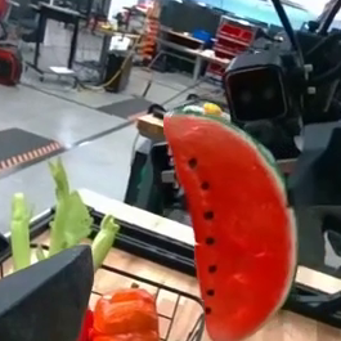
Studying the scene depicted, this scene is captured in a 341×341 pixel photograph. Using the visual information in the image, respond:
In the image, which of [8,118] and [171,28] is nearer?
[8,118]

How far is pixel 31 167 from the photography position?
129.88 inches

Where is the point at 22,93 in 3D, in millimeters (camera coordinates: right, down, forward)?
(-1714, -897, 5164)

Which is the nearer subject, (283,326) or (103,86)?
(283,326)

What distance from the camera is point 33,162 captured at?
338.4 centimetres

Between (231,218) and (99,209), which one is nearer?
(231,218)

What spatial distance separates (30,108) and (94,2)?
1593 millimetres

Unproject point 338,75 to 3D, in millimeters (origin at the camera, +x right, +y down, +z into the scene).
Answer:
(129, -73, 310)

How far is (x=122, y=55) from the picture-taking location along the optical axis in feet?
18.403

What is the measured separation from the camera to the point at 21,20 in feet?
17.616

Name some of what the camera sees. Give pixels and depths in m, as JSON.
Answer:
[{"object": "watermelon slice", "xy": [234, 237], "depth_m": 0.254}]

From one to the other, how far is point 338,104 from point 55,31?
5777 mm

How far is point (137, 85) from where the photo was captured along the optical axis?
570.2 centimetres

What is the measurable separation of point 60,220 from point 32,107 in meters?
4.556

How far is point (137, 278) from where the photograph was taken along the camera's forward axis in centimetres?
66.8

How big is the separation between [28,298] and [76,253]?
23 mm

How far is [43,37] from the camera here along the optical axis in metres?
5.543

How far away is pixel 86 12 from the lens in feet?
17.363
